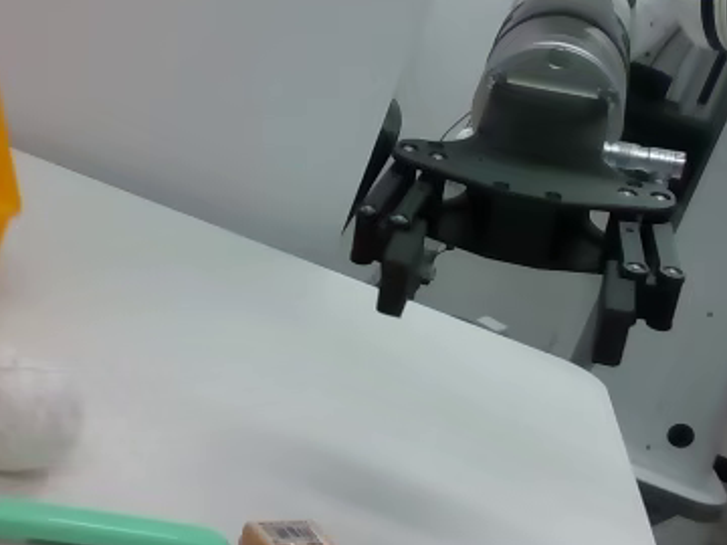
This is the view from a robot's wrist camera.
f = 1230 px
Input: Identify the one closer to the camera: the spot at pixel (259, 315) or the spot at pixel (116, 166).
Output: The spot at pixel (259, 315) is closer to the camera.
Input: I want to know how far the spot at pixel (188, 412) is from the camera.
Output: 57.1 centimetres or so.
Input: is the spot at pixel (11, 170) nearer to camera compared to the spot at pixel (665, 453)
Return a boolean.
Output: true
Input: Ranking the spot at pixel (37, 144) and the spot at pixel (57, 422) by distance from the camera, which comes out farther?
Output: The spot at pixel (37, 144) lies farther out.
